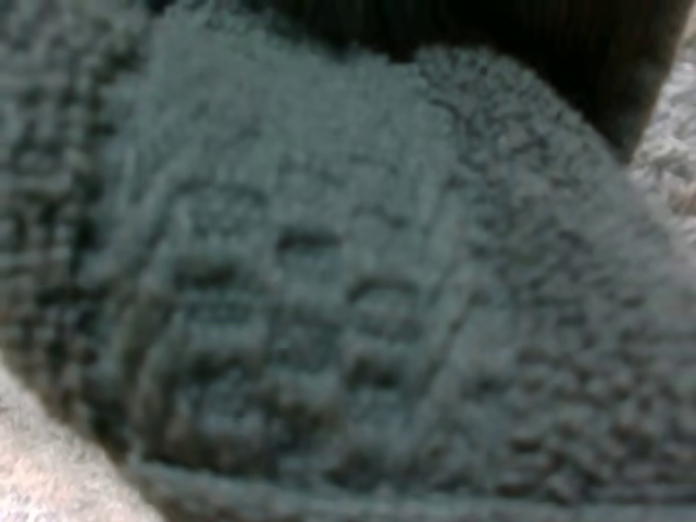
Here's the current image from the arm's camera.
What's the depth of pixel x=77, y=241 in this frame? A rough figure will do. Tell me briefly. From the viewpoint of this photo, pixel x=77, y=241 is 12 cm away.
